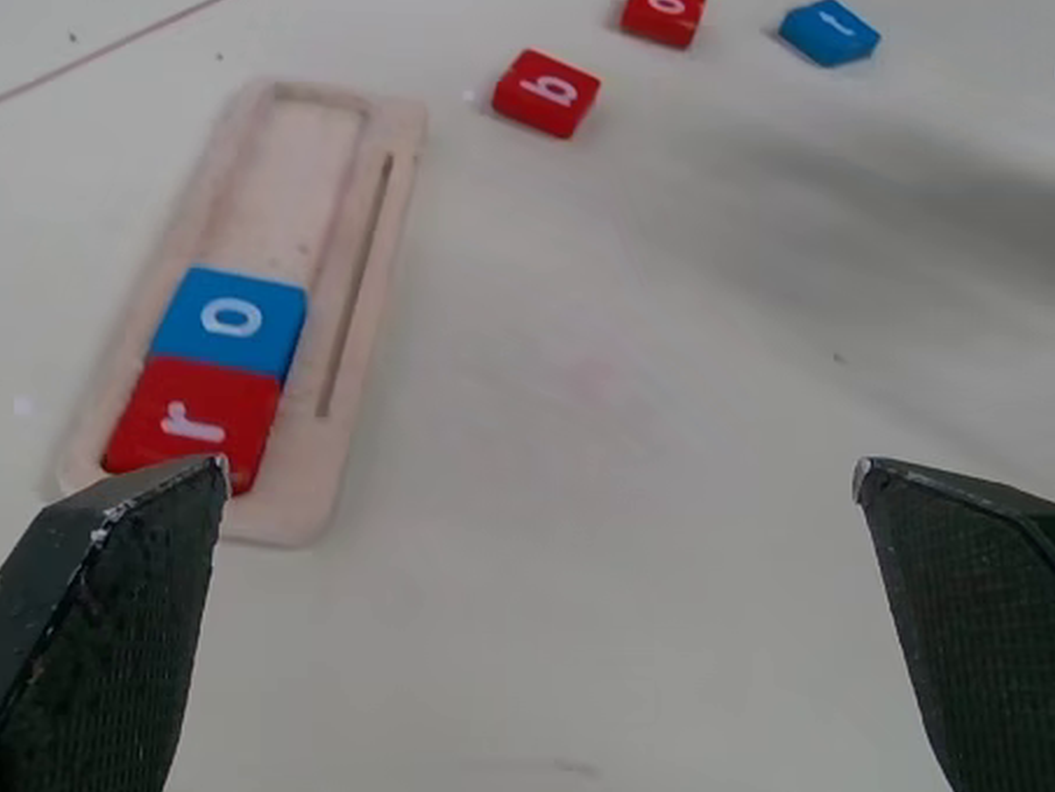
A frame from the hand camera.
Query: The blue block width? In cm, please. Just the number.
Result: 3.3
